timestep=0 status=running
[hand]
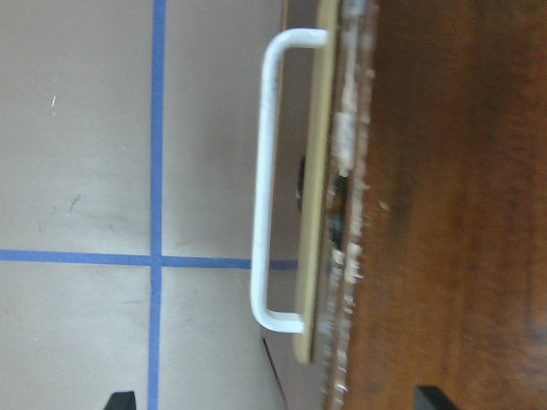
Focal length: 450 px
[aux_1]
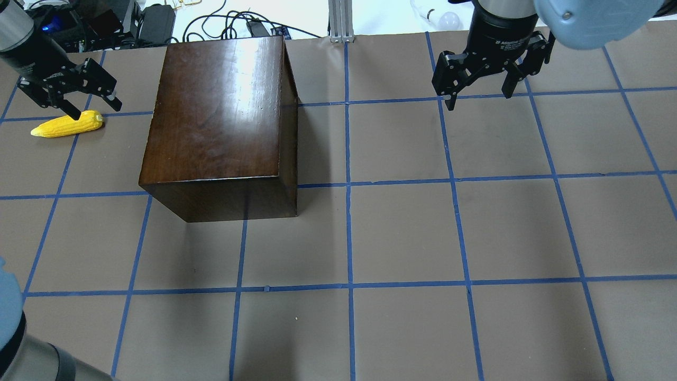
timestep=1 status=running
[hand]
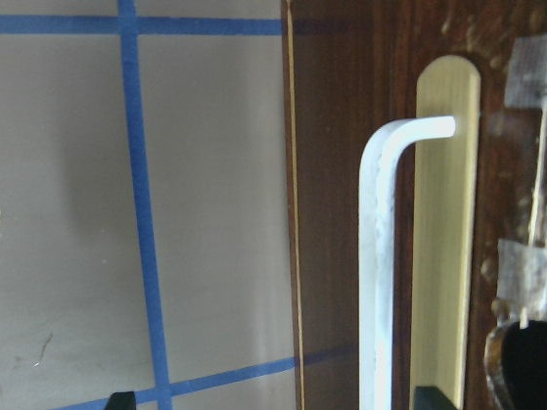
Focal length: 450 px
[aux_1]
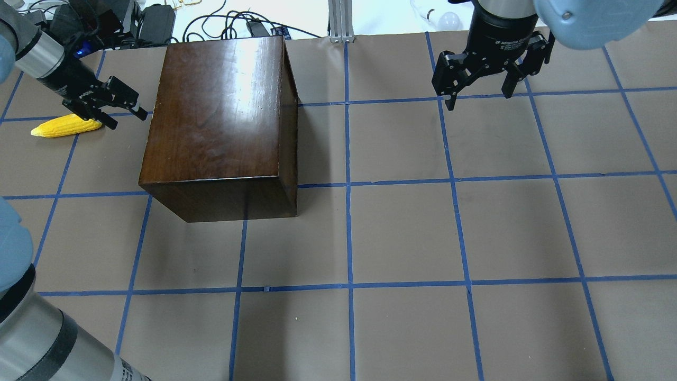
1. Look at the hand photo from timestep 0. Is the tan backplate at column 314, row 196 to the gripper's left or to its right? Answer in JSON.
{"result": "right"}
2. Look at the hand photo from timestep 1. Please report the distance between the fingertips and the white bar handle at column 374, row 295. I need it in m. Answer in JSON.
{"result_m": 0.056}
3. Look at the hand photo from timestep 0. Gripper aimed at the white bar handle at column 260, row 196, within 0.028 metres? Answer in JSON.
{"result": false}
